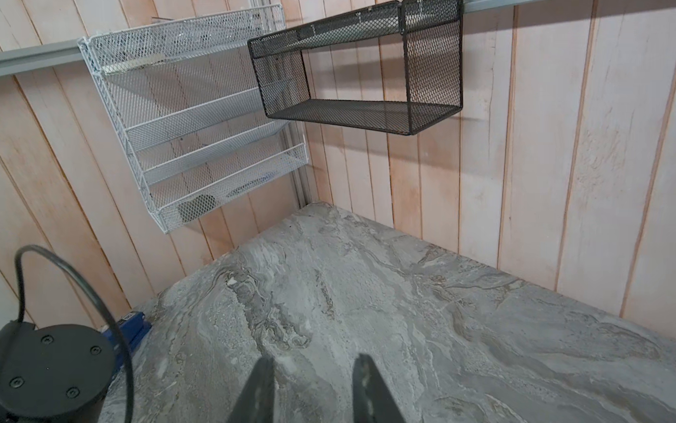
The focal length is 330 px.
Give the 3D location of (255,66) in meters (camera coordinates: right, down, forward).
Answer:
(-0.153, -0.249, 0.579)

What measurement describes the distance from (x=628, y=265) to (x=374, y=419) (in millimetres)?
489

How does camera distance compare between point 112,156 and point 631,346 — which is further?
point 112,156

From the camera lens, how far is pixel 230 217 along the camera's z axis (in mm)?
767

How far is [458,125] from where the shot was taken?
1.665ft

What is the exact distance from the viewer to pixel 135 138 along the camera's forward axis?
0.533m

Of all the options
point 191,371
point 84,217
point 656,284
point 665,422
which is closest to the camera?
point 665,422

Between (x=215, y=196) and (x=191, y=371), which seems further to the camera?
(x=215, y=196)

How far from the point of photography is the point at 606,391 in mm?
378

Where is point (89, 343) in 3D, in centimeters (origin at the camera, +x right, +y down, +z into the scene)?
(-15.3, 7.5, 19.8)

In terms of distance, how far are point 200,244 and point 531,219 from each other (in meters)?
0.642

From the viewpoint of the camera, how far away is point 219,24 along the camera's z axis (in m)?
0.561

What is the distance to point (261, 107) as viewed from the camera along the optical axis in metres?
0.671

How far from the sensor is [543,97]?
1.351 feet

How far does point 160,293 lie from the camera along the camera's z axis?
0.647 meters

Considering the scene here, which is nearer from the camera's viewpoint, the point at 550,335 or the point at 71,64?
the point at 550,335

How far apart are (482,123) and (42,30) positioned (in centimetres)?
69.3

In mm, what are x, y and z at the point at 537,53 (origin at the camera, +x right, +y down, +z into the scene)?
(235, -176, 396)

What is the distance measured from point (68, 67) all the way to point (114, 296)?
0.410m

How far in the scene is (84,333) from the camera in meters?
0.200

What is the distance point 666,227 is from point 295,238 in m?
0.571

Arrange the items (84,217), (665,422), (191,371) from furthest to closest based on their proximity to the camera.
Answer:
(84,217) > (191,371) > (665,422)

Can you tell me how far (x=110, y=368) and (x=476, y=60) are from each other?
1.625 ft
